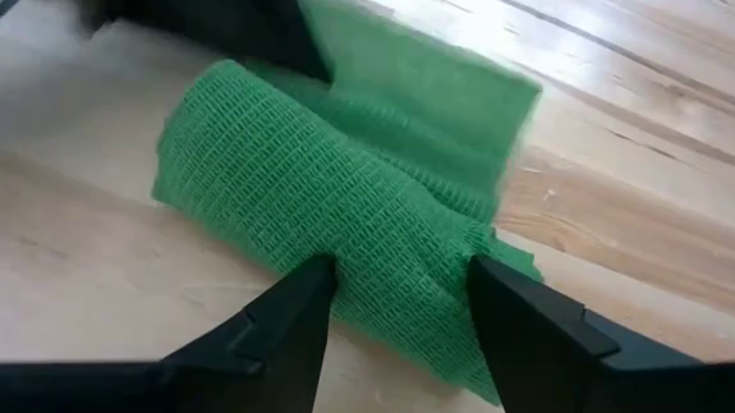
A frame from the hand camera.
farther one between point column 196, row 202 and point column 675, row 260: point column 675, row 260
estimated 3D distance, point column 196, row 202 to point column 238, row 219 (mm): 14
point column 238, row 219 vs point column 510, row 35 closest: point column 238, row 219
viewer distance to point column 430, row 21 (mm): 193
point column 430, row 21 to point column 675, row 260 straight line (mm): 151
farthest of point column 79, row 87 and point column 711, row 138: point column 711, row 138
